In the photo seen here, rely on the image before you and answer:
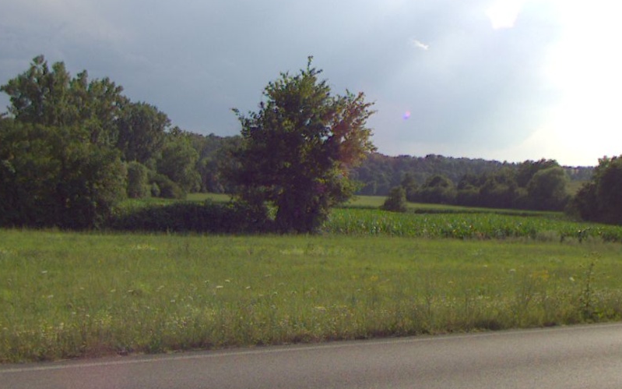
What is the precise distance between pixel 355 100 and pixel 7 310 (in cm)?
3534

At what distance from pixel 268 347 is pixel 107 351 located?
1.82 m

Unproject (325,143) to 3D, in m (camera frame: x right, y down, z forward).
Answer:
(0.69, -2.59, 41.54)

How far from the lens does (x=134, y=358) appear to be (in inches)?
310

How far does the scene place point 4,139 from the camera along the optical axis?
1446 inches

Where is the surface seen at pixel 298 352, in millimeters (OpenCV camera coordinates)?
(-149, 1718, 8592)

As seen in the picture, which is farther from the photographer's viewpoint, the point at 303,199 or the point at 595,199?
the point at 595,199

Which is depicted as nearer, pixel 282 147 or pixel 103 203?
pixel 103 203

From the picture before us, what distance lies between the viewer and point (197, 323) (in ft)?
30.6

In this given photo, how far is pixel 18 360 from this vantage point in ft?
24.6

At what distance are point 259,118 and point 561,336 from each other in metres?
34.9

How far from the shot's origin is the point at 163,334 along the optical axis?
9091 mm

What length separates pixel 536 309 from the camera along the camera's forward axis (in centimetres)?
1274

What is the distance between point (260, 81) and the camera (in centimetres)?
4412

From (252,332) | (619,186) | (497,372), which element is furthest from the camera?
(619,186)

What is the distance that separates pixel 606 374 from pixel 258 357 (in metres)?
3.58

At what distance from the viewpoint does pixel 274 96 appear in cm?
4239

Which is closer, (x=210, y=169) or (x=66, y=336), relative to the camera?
(x=66, y=336)

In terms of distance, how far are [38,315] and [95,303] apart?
73.5 inches

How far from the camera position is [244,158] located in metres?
42.6

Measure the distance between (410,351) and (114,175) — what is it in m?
32.7

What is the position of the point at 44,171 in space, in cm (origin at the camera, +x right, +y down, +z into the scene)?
(-1349, -115, 3813)

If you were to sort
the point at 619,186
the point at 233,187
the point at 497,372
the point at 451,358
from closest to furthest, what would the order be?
the point at 497,372
the point at 451,358
the point at 233,187
the point at 619,186
